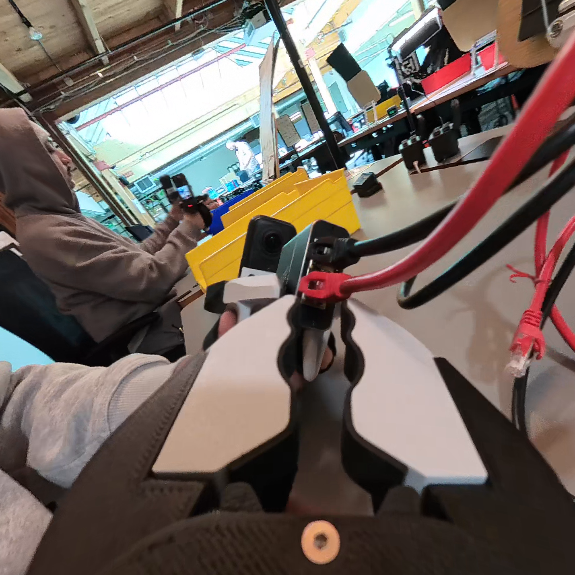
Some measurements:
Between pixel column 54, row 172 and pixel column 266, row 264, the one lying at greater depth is pixel column 54, row 172.
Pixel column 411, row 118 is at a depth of two thousand one hundred ninety-eight millimetres.
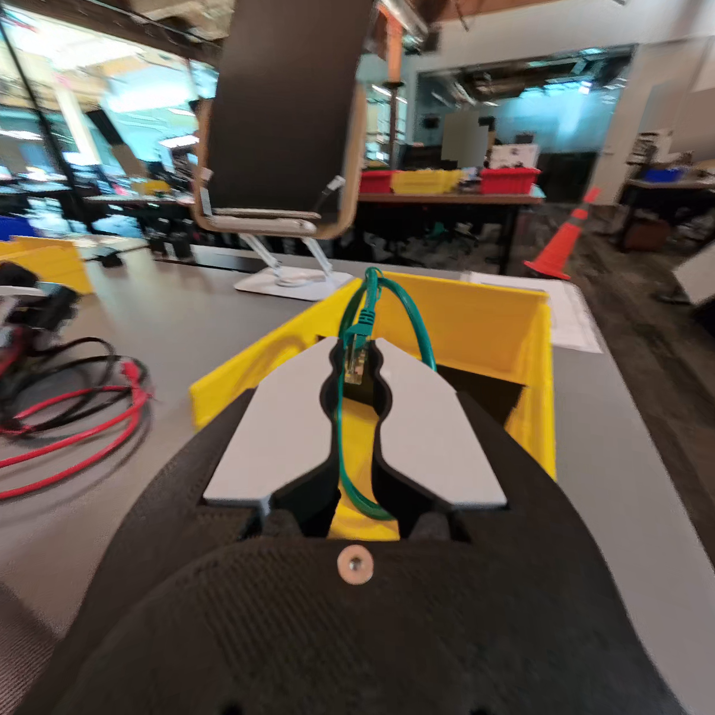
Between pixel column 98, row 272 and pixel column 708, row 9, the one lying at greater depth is pixel column 708, row 9.
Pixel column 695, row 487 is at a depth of nine hundred ninety-three millimetres.
